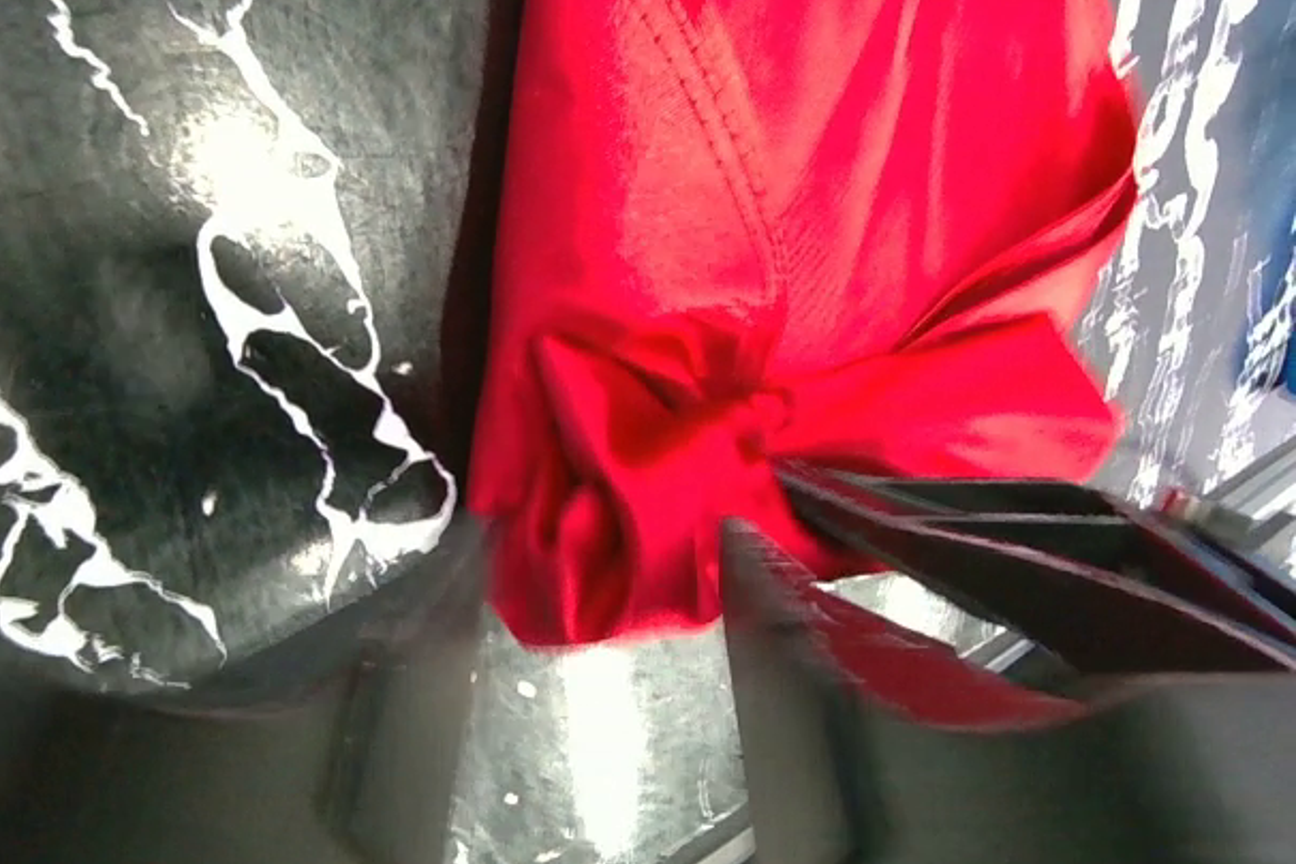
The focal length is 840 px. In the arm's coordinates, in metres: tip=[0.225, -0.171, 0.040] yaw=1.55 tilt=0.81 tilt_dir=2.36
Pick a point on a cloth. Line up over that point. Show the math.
Cloth: at (818, 193)
Spot straight below the gripper: (604, 532)
Error right in the picture ≈ 0.078 m
Error up in the picture ≈ 0.057 m
Picture right, in the arm's axes = (cos(yaw), sin(yaw)) = (cos(1.55), sin(1.55)) = (0.021, 1.000)
Picture up, in the arm's axes = (-sin(yaw), cos(yaw)) = (-1.000, 0.021)
Move = error right · picture right + error up · picture up = 0.078 · (0.021, 1.000) + 0.057 · (-1.000, 0.021) = (-0.055, 0.079) m
Target = tip + move = (0.225, -0.171) + (-0.055, 0.079) = (0.170, -0.092) m
Length of the move = √((-0.055)² + 0.079²) = 0.096 m
Lined up before moving (within 0.02 m)? 0.096 ≥ 0.02, so no
